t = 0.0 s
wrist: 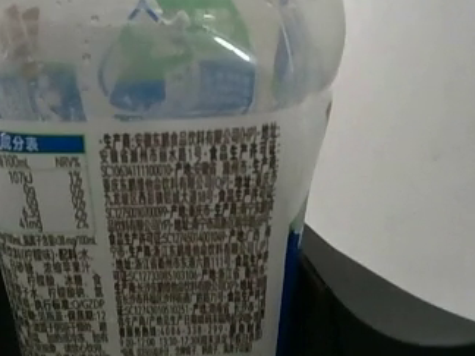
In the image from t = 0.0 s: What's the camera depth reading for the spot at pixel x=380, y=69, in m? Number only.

0.215

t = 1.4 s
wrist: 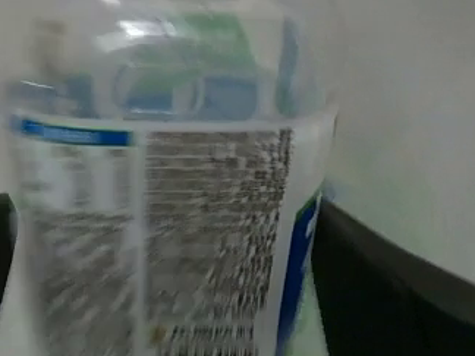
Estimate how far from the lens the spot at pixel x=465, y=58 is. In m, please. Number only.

0.419

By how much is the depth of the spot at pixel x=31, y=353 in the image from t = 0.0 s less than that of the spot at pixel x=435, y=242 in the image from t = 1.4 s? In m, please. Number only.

0.327

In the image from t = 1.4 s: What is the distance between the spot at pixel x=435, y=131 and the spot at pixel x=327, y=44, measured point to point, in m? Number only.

0.098

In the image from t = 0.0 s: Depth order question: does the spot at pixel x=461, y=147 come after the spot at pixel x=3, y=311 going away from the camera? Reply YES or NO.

YES

